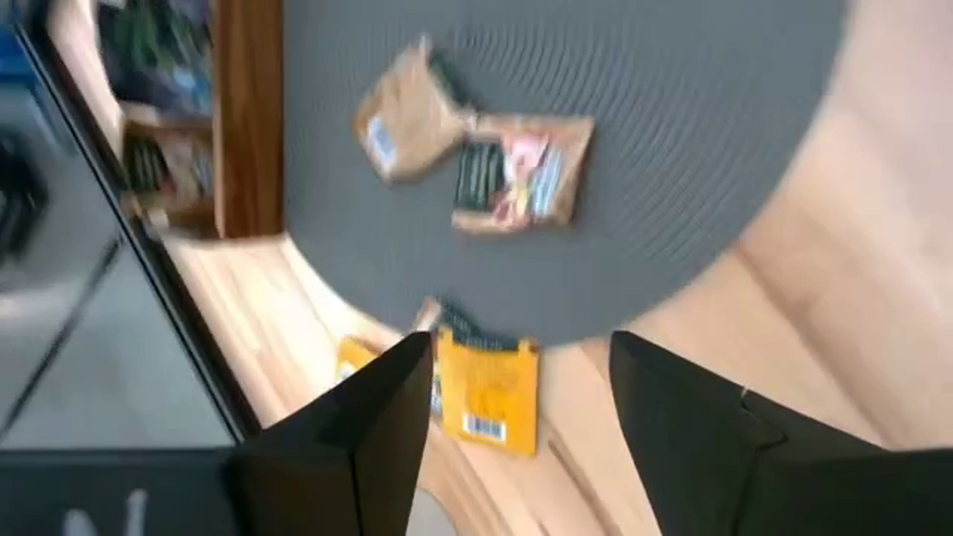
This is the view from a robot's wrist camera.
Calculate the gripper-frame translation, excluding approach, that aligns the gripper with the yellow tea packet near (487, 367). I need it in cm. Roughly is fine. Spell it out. left: one centimetre, down: ten centimetres
